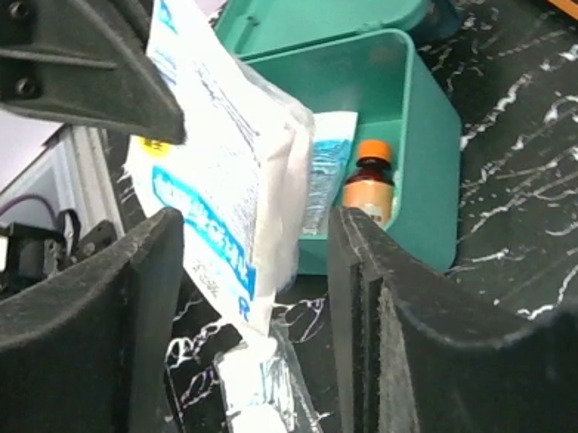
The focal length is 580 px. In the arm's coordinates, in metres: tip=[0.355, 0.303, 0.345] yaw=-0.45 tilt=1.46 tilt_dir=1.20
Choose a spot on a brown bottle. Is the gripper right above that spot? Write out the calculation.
Brown bottle: at (368, 189)
Going straight down, the gripper lands at: (537, 389)
Offset right in the picture ~ -0.085 m
Offset up in the picture ~ 0.153 m
Picture right, in the arm's axes = (cos(yaw), sin(yaw)) = (cos(-0.45), sin(-0.45)) = (0.900, -0.435)
Picture up, in the arm's axes = (-sin(yaw), cos(yaw)) = (0.435, 0.900)
Move = offset right * picture right + offset up * picture up = -0.085 * (0.900, -0.435) + 0.153 * (0.435, 0.900) = (-0.010, 0.175) m
Goal = tip + move = (0.355, 0.303) + (-0.010, 0.175) = (0.345, 0.478) m
Length of the move = sqrt((-0.010)**2 + 0.175**2) = 0.175 m
Lined up (within 0.02 m)? 0.175 >= 0.02, so no
